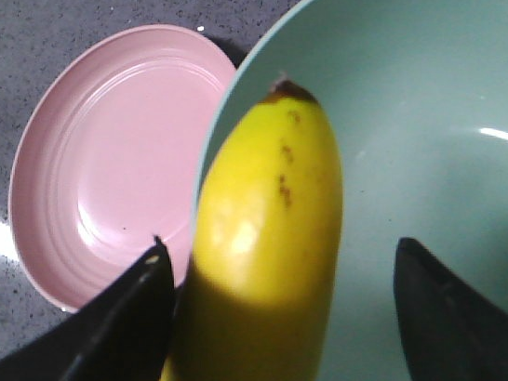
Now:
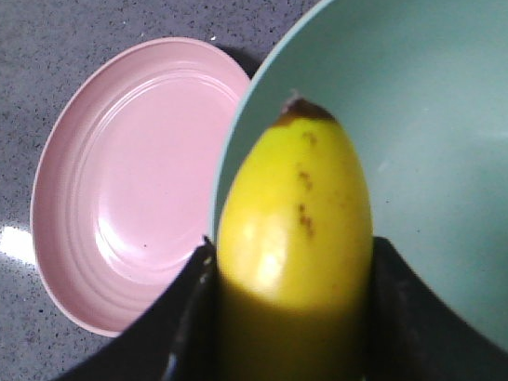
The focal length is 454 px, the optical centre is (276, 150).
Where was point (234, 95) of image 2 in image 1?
[220, 84]
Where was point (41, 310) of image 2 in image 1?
[15, 291]
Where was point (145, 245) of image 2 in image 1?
[124, 228]
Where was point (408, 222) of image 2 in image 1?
[381, 211]
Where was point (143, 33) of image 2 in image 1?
[131, 20]
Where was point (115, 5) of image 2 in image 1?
out of view
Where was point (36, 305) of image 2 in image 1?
[11, 285]
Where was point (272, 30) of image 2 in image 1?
[259, 23]
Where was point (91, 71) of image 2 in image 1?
[76, 54]
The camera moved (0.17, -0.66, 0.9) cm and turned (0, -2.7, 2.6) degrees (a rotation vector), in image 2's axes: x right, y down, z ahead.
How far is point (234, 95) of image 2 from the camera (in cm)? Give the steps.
Match in image 1: (220, 84)
Lens distortion: small
With the camera's turn undone = (220, 84) rotated by (0, 2.7, -2.6) degrees = (239, 86)
Parallax in y = 86 − 95 = -9 px, too small to triangulate
Depth ≈ 29.7 cm
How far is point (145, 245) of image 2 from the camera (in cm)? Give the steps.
Match in image 1: (124, 228)
Lens distortion: small
With the camera's turn undone = (124, 228) rotated by (0, 2.7, -2.6) degrees = (151, 233)
Parallax in y = 233 − 245 = -12 px
Pixels from centre = 233 − 150 = 83 px
Depth = (focal length × move down − pixels from centre × move ahead) / parallax = (454 × (-0.66) − 83 × 0.9) / (-12) = (-299.64 − 74.7) / (-12) = -374.34 / (-12) = 31.2 cm
